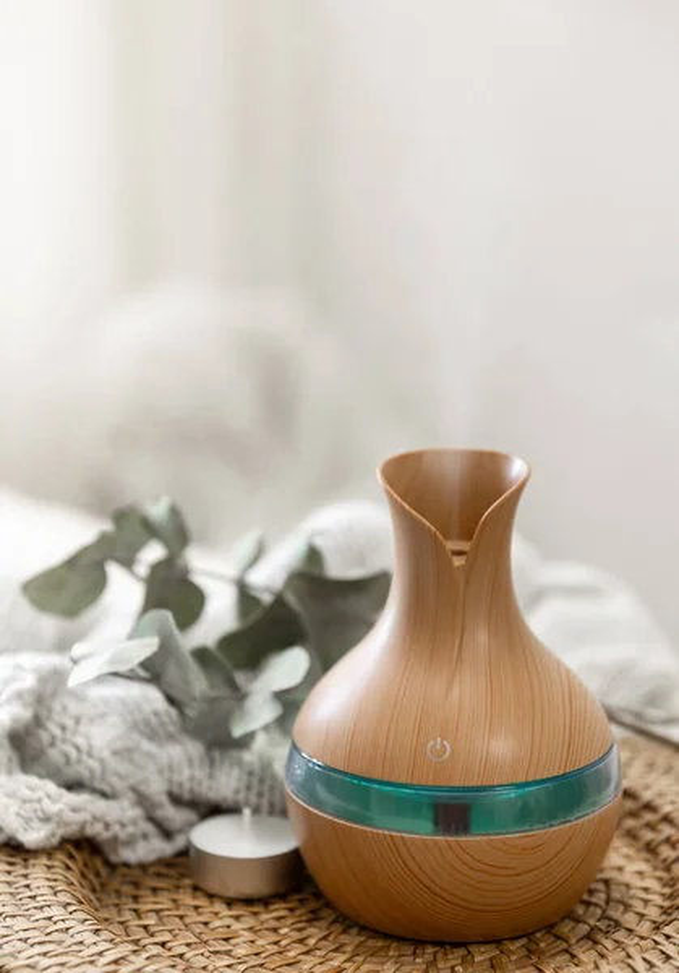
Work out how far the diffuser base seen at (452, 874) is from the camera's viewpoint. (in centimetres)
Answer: 56.2 cm.
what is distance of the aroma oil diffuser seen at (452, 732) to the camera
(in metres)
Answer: 0.564 m.
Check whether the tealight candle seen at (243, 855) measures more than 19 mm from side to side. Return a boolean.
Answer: True
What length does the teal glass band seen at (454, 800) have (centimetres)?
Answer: 9.4 cm.
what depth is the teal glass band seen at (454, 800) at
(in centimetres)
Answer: 56.1 cm.
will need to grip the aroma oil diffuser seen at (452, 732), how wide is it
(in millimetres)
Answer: 93 mm.
